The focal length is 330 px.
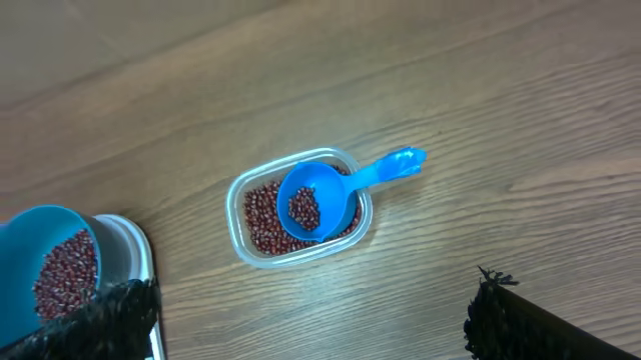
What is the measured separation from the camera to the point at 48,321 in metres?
0.40

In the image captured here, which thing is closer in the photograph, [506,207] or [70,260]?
[506,207]

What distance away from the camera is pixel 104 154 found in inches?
20.03

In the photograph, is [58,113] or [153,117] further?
[58,113]

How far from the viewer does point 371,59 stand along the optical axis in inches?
18.24

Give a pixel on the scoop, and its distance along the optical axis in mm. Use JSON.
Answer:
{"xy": [318, 203], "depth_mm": 402}

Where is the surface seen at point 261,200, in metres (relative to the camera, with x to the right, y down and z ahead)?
(-0.069, 0.027, 0.403)

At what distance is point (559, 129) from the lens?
39.5 cm

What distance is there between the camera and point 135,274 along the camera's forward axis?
0.42 metres

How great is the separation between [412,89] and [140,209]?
0.42 meters

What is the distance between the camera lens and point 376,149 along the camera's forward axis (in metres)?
0.43

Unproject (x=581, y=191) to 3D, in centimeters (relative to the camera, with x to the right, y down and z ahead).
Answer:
(30.8, 1.5, 37.5)

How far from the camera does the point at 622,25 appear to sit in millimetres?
410

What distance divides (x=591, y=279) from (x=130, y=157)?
0.62 m

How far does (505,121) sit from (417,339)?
0.946ft

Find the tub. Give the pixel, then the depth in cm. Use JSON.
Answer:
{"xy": [240, 240], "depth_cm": 36.6}

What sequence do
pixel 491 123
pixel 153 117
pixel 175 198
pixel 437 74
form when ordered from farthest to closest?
pixel 153 117
pixel 175 198
pixel 437 74
pixel 491 123

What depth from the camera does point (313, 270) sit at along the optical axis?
410 millimetres

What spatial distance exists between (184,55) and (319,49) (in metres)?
0.22
